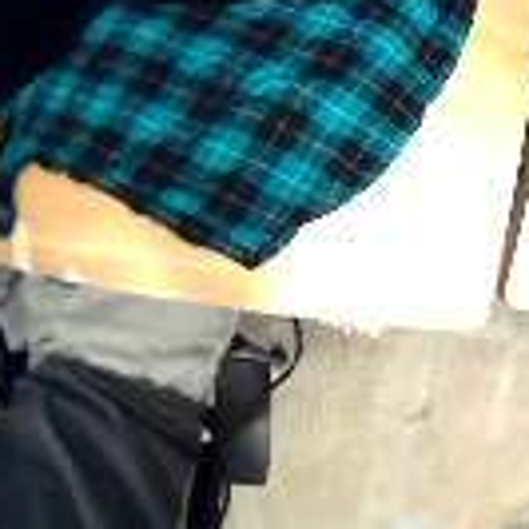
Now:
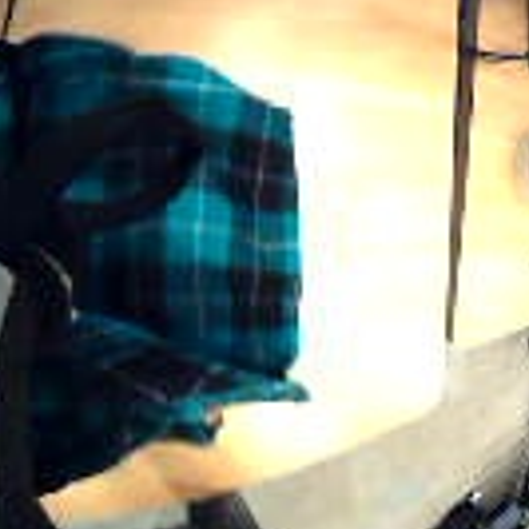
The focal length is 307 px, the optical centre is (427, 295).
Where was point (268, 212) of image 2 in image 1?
[404, 116]
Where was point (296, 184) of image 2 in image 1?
[424, 108]
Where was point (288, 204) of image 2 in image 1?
[417, 116]
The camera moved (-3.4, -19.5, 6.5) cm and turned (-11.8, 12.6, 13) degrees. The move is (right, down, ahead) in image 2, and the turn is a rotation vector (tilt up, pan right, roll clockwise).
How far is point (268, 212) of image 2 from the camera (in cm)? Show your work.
Same point in image 1: (404, 116)
Lens distortion: too large to triangulate
Estimated depth: about 19.7 cm
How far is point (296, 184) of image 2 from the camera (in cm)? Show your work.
Same point in image 1: (424, 108)
Lens distortion: too large to triangulate
Estimated depth: about 20.4 cm
